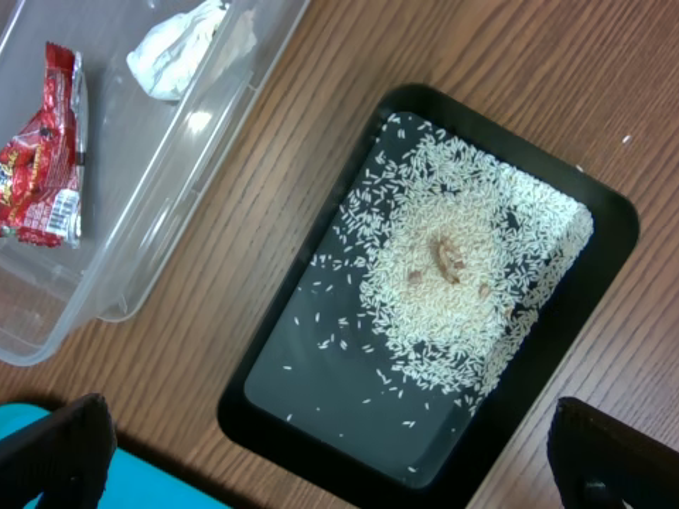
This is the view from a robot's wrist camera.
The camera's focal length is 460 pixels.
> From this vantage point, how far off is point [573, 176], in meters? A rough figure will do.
0.31 m
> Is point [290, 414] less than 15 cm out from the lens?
no
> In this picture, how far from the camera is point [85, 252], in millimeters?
339 mm
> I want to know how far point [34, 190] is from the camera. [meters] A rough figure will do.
0.30 m
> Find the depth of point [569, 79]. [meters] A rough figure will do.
0.32 m
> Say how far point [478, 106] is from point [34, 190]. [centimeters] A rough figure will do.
31 cm
